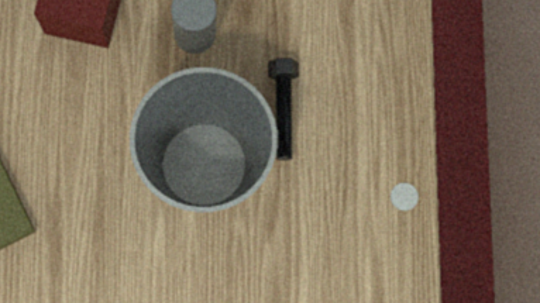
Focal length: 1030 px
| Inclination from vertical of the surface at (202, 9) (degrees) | 90° |
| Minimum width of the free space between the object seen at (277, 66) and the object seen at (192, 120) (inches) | 0.6 in |
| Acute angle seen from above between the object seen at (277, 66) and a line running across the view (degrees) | 90° |
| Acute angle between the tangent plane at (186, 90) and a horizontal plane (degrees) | 82° |
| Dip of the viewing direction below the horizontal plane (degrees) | 79° |
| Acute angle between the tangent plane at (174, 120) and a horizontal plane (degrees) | 82° |
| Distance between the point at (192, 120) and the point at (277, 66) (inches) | 2.7 in |
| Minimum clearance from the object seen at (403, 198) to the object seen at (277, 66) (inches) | 2.8 in |
